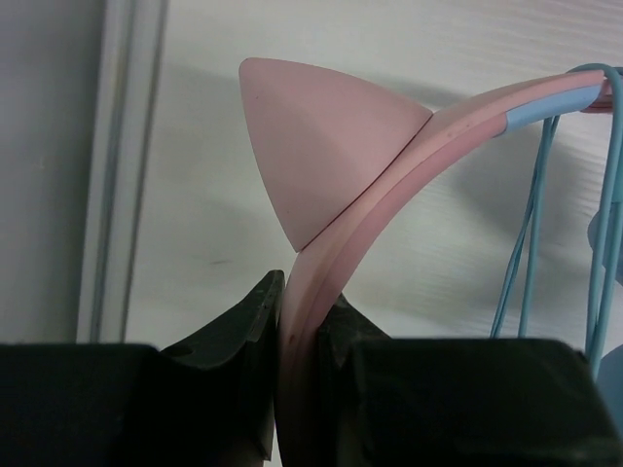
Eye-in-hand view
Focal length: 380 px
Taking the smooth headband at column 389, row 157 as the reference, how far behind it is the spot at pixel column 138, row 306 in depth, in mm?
155
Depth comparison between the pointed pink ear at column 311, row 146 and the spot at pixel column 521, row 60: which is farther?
spot at pixel column 521, row 60
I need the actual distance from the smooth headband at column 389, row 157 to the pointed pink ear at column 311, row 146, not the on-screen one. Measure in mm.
18
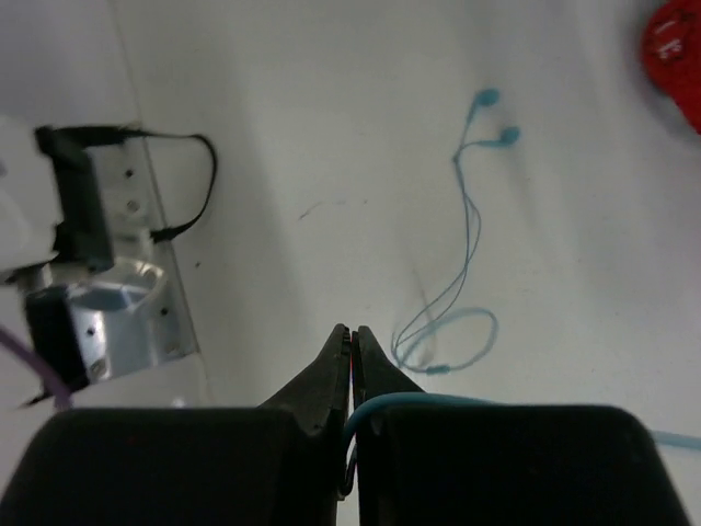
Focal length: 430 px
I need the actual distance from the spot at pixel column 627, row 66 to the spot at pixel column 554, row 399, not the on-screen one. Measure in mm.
325
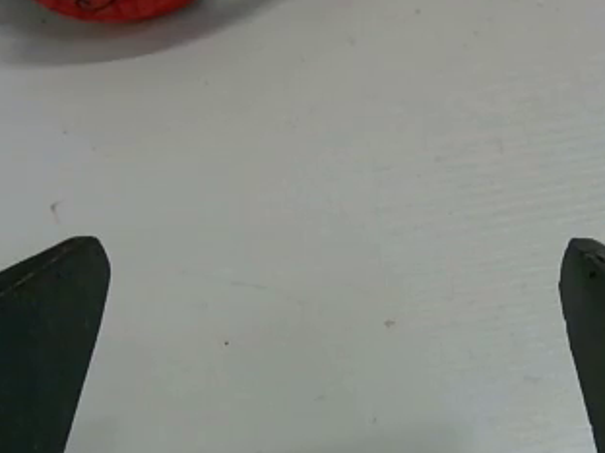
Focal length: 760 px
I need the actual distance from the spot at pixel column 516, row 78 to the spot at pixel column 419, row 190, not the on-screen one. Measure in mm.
64
